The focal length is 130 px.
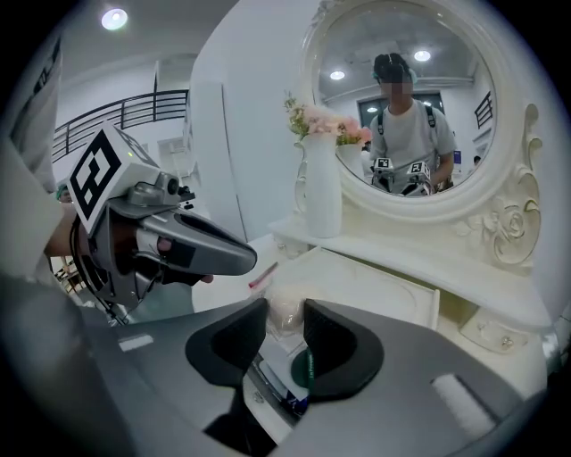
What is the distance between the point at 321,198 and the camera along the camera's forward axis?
0.300 metres

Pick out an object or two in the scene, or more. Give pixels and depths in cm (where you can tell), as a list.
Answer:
- oval mirror (420, 107)
- pale round makeup sponge (284, 318): 10.0 cm

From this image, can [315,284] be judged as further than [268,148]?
No

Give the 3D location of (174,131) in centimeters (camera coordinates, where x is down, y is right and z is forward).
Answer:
(-231.5, -261.3, 219.7)

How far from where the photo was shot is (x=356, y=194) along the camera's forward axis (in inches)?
12.00

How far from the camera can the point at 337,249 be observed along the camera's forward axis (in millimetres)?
280

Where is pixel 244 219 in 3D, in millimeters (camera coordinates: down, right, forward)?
(-88, -336, 1058)

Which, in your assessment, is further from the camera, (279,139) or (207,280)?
(279,139)

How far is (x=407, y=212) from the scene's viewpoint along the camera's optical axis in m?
0.228

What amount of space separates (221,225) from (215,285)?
75.9 cm

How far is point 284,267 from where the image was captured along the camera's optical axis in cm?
25.3

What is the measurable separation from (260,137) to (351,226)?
22.38 inches

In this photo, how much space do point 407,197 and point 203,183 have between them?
1.079 metres

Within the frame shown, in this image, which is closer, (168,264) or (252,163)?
(168,264)

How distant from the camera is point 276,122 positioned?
0.454 metres

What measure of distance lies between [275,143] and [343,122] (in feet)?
1.124

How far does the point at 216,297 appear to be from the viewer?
0.974ft

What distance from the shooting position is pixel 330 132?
242mm
